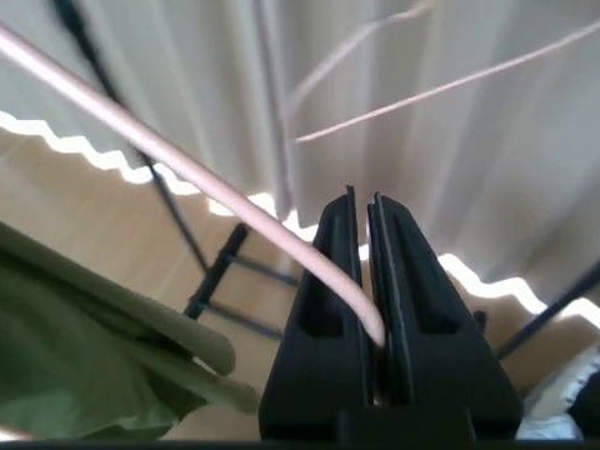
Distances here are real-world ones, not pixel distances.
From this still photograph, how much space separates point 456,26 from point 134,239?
40.29 inches

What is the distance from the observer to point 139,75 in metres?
0.92

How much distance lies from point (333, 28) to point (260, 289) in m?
0.70

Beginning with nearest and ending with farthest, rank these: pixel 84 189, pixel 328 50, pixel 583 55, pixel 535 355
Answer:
1. pixel 583 55
2. pixel 328 50
3. pixel 535 355
4. pixel 84 189

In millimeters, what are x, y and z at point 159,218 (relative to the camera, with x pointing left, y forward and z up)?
(422, 1266, 21)

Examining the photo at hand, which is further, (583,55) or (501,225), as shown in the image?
(501,225)

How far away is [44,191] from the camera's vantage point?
1.34 m

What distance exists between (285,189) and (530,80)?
65.2cm

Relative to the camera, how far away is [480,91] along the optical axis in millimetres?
671

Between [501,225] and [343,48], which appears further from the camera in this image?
[501,225]

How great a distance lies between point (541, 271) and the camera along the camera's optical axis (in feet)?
3.26

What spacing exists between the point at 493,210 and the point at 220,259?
0.74 m

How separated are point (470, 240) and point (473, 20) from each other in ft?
2.03

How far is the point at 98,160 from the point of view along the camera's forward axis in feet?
4.38

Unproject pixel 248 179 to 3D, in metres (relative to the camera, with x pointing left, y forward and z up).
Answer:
(0.140, 1.132, 0.125)

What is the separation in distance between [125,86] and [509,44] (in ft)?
2.63

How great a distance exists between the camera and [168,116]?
1.01 meters

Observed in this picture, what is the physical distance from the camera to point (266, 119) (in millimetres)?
901

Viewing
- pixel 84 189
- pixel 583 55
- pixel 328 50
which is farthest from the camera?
pixel 84 189

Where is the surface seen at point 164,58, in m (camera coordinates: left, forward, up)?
(0.265, 0.819, 0.329)

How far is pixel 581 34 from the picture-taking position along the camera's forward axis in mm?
539

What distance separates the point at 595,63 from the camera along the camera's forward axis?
0.57 metres

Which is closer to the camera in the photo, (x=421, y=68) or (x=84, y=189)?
(x=421, y=68)
